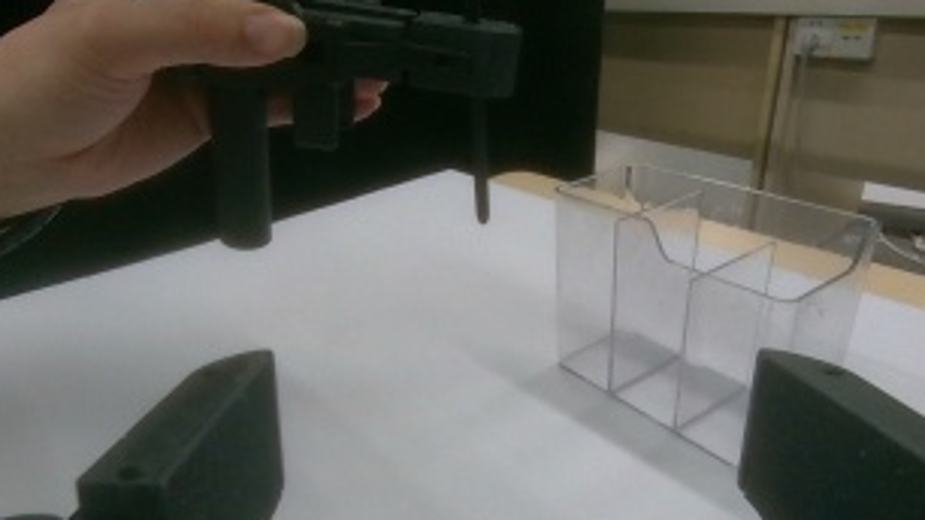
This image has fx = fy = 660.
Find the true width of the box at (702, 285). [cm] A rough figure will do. 13
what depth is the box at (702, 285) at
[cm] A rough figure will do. 27
